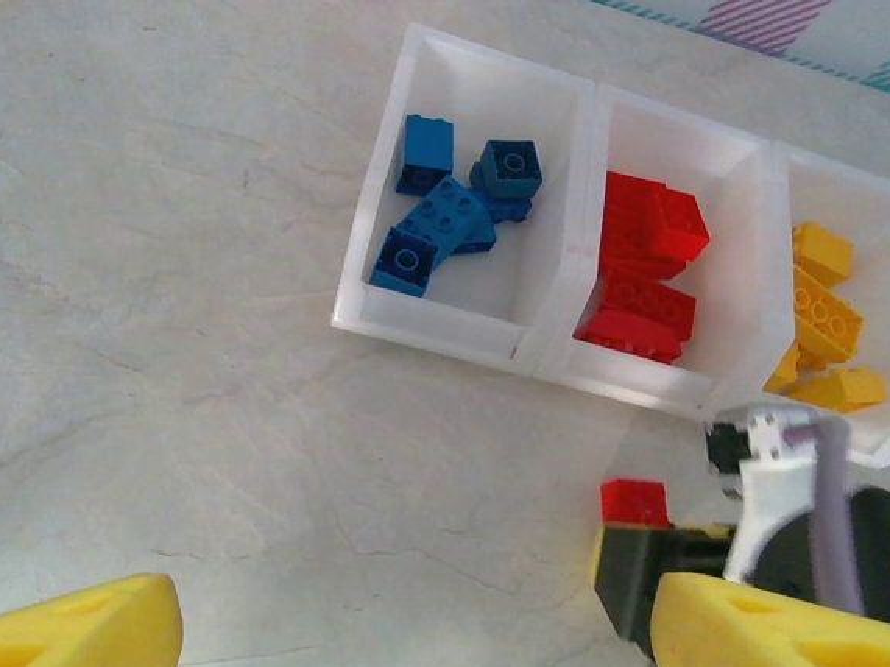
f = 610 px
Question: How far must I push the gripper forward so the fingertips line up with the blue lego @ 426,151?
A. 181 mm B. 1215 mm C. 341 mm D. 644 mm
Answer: C

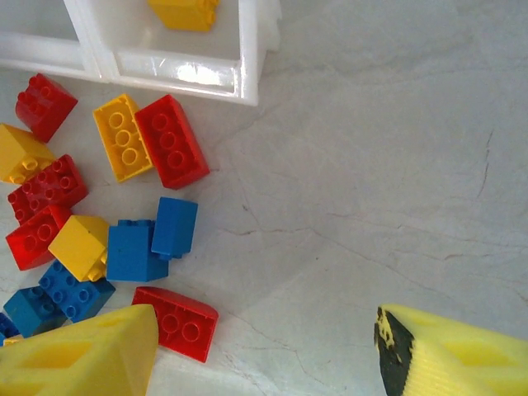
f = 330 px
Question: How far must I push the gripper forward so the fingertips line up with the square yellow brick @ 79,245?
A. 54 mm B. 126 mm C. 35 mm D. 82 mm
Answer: B

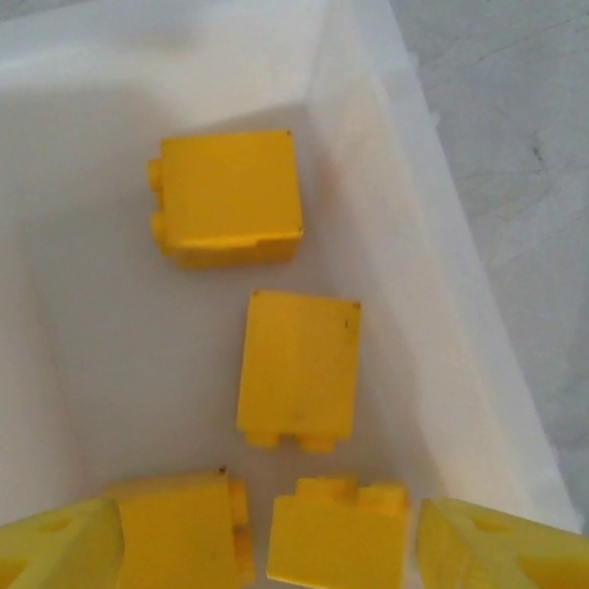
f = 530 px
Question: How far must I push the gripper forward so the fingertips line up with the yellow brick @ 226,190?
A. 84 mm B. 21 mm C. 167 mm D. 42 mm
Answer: A

